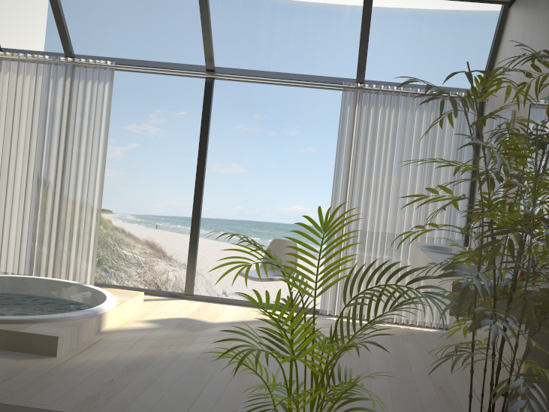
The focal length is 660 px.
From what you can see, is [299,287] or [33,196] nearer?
[299,287]

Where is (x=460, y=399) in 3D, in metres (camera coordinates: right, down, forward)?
(1.11, 1.15, 3.96)

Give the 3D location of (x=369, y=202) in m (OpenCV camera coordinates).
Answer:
(0.83, -0.03, 5.84)

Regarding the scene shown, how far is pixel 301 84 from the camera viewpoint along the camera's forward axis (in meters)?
5.88

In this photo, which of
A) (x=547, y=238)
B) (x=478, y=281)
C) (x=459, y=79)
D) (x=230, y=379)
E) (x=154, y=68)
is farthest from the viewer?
(x=459, y=79)

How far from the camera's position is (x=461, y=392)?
13.4ft

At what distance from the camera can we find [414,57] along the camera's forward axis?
15.7m

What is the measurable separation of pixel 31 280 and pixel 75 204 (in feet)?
2.71

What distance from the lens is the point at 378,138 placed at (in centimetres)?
587

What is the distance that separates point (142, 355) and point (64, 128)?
2.79 metres

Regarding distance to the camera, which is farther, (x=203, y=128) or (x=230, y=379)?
(x=203, y=128)

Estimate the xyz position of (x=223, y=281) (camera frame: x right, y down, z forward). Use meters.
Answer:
(-1.25, 1.86, 16.47)

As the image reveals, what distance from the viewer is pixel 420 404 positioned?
149 inches

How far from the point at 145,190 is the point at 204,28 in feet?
34.8

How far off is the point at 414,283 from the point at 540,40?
2.49 meters

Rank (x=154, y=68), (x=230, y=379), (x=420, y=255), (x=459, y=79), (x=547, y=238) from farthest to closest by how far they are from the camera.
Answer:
(x=459, y=79) > (x=154, y=68) > (x=420, y=255) > (x=230, y=379) > (x=547, y=238)

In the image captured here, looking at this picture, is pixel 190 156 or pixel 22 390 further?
pixel 190 156

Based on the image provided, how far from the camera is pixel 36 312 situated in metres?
5.05

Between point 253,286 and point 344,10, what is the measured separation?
712 centimetres

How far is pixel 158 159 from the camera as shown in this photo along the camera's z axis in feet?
52.6

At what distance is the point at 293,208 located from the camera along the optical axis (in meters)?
16.4

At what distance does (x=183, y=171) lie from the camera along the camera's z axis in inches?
637

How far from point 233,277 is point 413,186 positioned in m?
11.1
